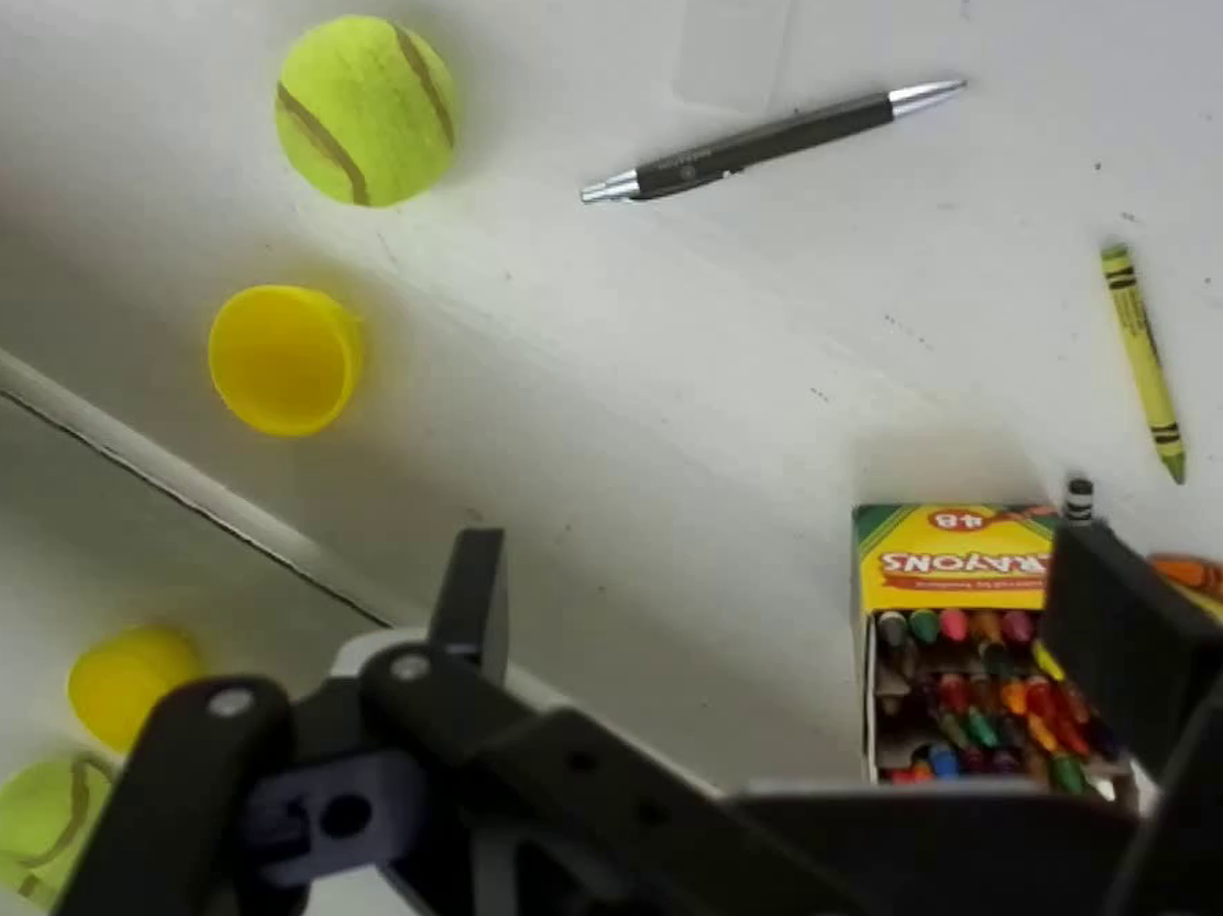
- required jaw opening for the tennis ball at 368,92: 6 centimetres
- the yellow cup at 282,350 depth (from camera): 40 centimetres
